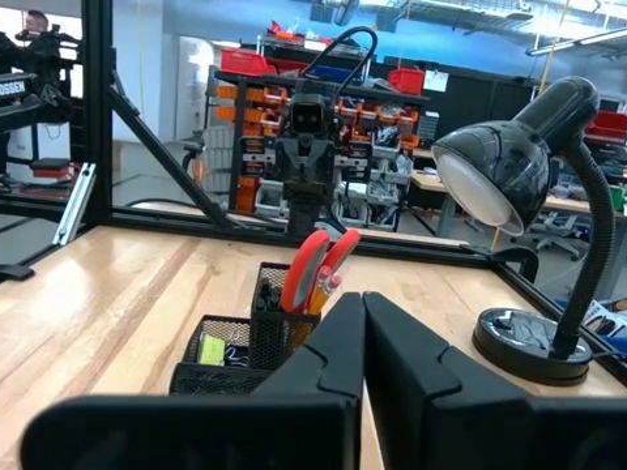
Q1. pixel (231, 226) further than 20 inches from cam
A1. Yes.

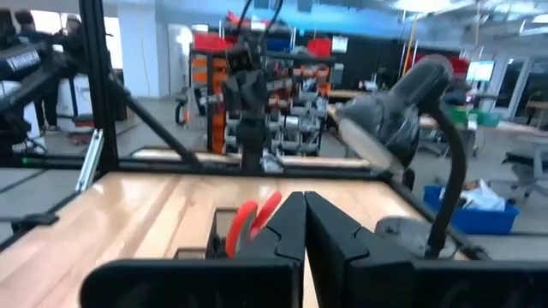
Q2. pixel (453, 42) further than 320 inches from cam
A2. No.

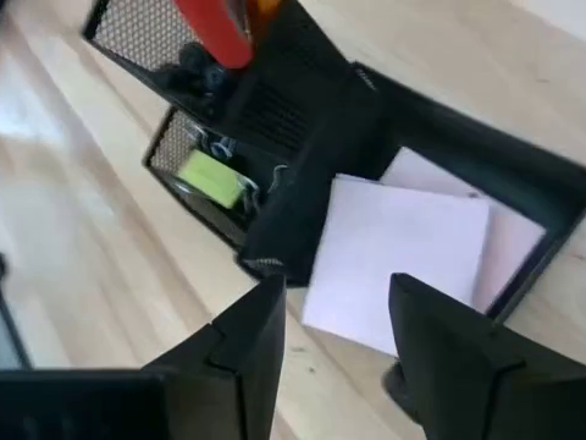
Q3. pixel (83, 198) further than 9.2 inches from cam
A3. Yes.

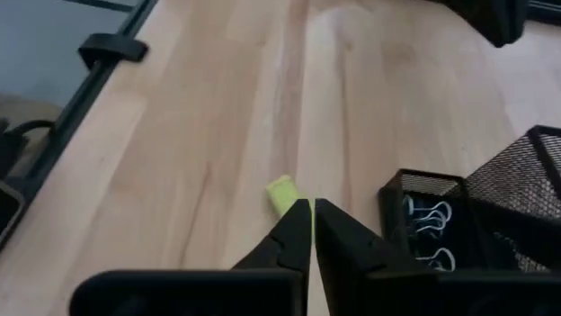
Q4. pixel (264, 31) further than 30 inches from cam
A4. No.

